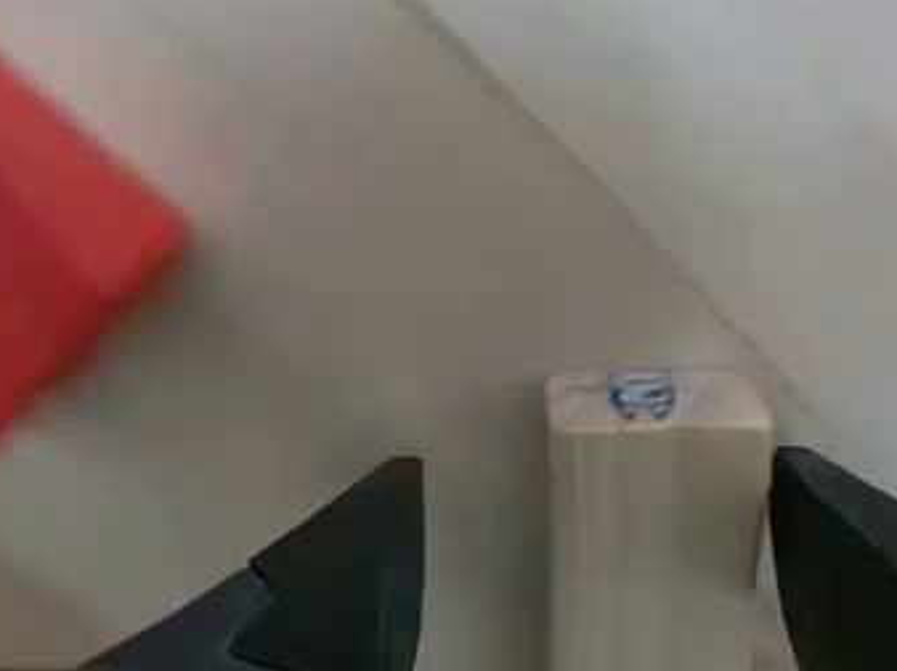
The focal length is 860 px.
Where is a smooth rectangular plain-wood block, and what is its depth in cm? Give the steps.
Location: (659, 476)
Opposite edges: (553, 597), (749, 594)
Size in pixels = √((749 − 553)² + (597 − 594)²) = 196 px
Actual size ≈ 2.5 cm
Depth = focal length × actual size / size in pixels = 860 × 2.5 / 196 = 11.0 cm
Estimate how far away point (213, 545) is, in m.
0.124
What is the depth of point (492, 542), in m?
0.125
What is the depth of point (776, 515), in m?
0.100
